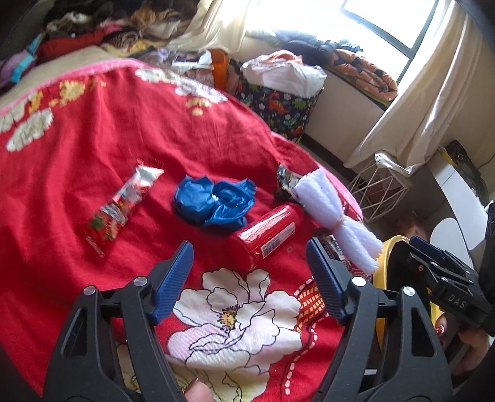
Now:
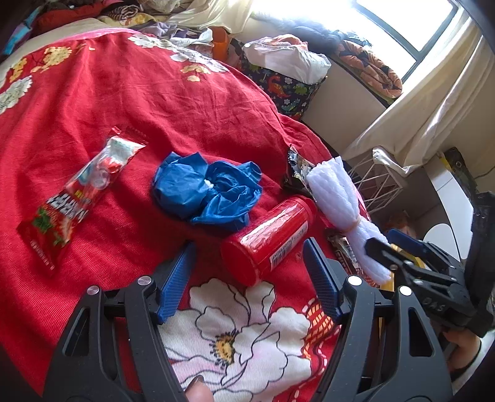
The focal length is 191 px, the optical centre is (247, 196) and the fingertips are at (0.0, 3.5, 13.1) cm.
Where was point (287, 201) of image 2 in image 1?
[277, 207]
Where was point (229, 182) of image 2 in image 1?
[230, 195]
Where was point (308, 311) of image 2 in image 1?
[300, 295]
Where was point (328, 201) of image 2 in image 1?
[312, 205]
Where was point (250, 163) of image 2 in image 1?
[246, 180]
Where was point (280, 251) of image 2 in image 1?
[269, 243]
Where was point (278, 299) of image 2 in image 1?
[272, 283]
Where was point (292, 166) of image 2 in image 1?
[280, 180]
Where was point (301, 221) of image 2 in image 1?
[288, 222]
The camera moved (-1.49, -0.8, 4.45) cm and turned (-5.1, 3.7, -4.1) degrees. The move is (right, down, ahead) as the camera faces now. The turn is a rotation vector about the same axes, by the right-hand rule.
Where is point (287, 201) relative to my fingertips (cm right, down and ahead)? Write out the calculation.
Same point in image 1: (277, 207)
Lens distortion: small
With the camera's turn undone = (277, 207) rotated by (5.1, -3.7, 4.1) degrees = (264, 192)
Disparity in x = 264 - 287 = -23 px
Pixels from centre = 264 - 247 = 17 px
Depth = (focal length * move right - pixels from centre * move ahead) / disparity = (191 * (-1.49) - 17 * 4.45) / (-23) = (-284.59 - 75.65) / (-23) = -360.24 / (-23) = 15.7 cm
Right of the camera = (x - centre x) * depth / focal length = (287 - 247) * 15.7 / 191 = 3.3 cm
Down from the camera = (y - centre y) * depth / focal length = (201 - 196) * 15.7 / 191 = 0.4 cm
Offset = (right, down, depth) - fingertips = (3.3, 0.4, 15.7) - (0.0, 3.5, 13.1) = (3.3, -3.1, 2.6) cm
Would closing now pinch that exact spot? no
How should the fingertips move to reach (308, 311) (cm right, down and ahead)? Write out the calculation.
Same point in image 1: (300, 295)
Lens distortion: too large to triangulate
Depth by eye ≈ 12.3 cm
Right of the camera ≈ 4.8 cm
Down from the camera ≈ 8.9 cm
Offset = (right, down, depth) - fingertips = (4.8, 8.9, 12.3) - (0.0, 3.5, 13.1) = (4.8, 5.4, -0.8) cm
Would closing now pinch that exact spot? no
